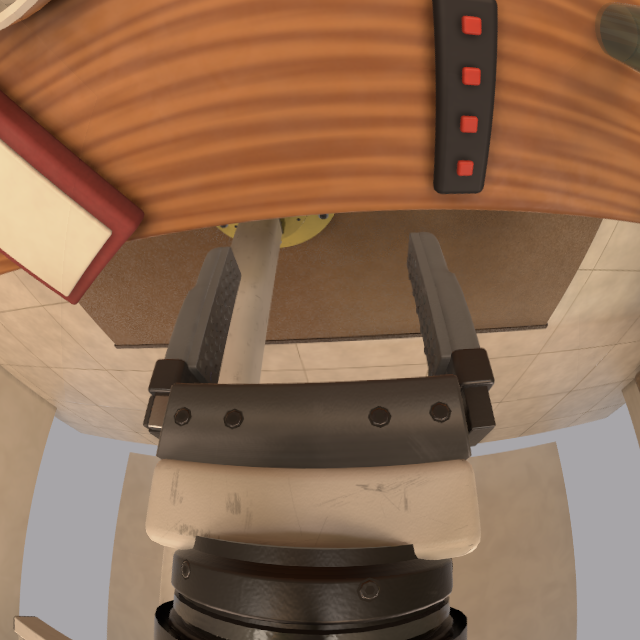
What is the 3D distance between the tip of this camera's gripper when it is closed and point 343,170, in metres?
0.209

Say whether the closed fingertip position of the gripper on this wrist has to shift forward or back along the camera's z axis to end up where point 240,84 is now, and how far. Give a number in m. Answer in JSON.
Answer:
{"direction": "forward", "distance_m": 0.099}

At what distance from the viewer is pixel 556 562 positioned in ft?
7.012

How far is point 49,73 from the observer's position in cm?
18.0

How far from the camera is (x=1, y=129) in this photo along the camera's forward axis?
18.4 cm

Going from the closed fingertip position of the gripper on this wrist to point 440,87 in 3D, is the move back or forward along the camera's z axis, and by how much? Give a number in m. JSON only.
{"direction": "forward", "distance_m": 0.085}

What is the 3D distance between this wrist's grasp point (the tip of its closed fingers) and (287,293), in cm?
97.7

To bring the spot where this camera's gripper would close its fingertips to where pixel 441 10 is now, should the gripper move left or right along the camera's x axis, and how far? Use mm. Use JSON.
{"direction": "right", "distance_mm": 91}

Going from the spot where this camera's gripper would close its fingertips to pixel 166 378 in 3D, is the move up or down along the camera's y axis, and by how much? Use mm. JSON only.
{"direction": "down", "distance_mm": 43}

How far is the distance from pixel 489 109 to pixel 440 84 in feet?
0.164

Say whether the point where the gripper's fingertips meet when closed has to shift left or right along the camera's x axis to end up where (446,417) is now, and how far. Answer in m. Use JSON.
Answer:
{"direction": "right", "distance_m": 0.026}

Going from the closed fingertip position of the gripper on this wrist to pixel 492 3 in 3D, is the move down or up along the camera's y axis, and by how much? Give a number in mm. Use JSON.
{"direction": "up", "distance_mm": 215}

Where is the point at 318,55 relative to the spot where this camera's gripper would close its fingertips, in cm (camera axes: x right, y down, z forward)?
(-0.1, -18.9, 8.0)

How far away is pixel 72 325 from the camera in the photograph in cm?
131.1

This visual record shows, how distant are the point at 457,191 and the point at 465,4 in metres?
0.182

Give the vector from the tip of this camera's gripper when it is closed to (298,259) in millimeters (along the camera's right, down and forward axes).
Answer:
(-65, -155, 848)

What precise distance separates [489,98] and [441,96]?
4.4 centimetres

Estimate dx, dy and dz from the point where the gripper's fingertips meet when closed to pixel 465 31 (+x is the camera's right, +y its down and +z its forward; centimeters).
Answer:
(11.0, -19.2, 3.6)

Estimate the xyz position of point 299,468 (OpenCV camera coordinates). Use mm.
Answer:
(-4, 30, 61)

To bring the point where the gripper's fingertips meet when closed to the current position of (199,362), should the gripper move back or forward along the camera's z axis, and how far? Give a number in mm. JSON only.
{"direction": "back", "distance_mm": 34}
